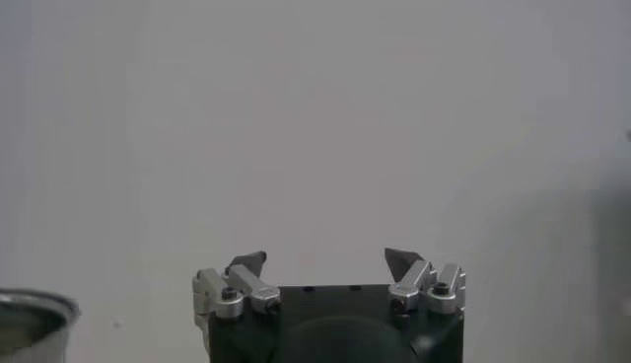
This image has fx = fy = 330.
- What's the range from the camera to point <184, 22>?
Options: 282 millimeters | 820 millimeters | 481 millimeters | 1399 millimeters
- 481 millimeters
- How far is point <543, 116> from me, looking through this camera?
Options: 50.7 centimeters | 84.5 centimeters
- 50.7 centimeters
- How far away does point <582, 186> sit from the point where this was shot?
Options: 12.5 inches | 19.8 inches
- 19.8 inches
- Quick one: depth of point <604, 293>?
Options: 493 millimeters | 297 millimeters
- 493 millimeters
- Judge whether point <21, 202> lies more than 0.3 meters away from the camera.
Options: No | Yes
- Yes
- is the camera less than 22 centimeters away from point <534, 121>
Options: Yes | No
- No
